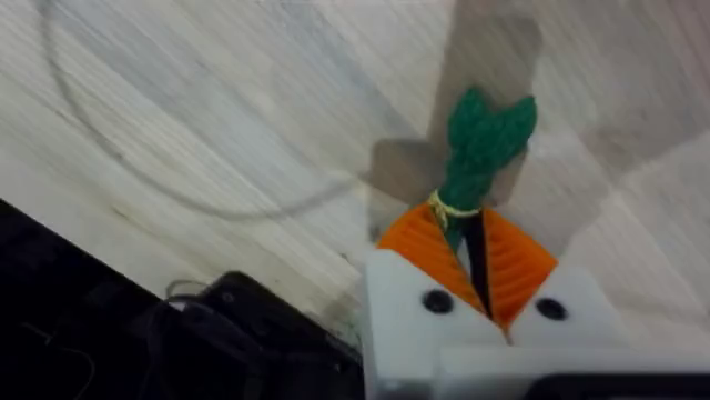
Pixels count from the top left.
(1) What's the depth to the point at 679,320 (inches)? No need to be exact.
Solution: 9
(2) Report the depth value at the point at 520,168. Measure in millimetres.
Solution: 194
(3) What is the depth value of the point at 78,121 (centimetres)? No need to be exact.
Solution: 21
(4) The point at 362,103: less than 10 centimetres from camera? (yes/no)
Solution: No.
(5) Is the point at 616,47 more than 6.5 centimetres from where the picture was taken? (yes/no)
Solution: Yes.
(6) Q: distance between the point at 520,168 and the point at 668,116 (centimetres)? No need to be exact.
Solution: 6
